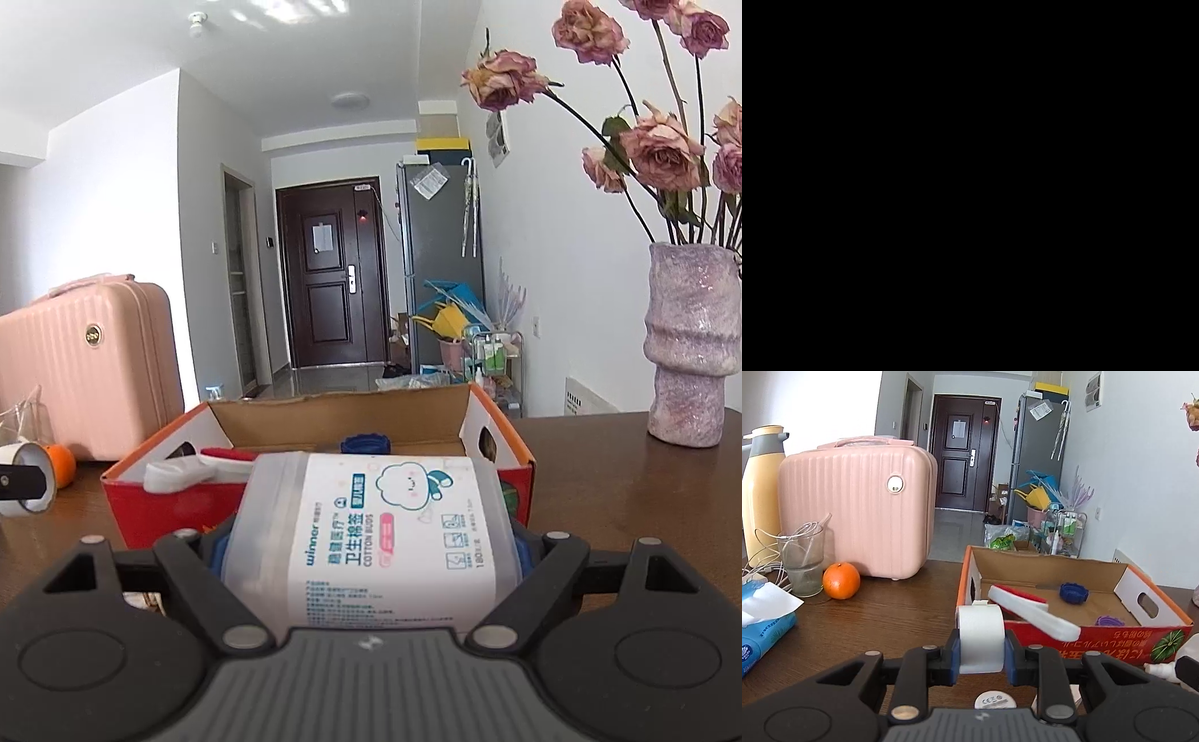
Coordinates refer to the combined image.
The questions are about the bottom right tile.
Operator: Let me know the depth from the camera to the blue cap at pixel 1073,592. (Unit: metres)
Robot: Around 0.449 m.
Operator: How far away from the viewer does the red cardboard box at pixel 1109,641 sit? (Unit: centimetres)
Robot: 26.9 cm, roughly.
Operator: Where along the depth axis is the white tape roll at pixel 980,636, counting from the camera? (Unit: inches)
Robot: 5.0 in, roughly.
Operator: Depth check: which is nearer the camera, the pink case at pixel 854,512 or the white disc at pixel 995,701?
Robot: The white disc is nearer the lens.
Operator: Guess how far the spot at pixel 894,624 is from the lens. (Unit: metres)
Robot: Depth: 0.354 m.
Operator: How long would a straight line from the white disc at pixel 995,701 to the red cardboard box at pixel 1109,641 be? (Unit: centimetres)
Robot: Close to 15.1 cm.
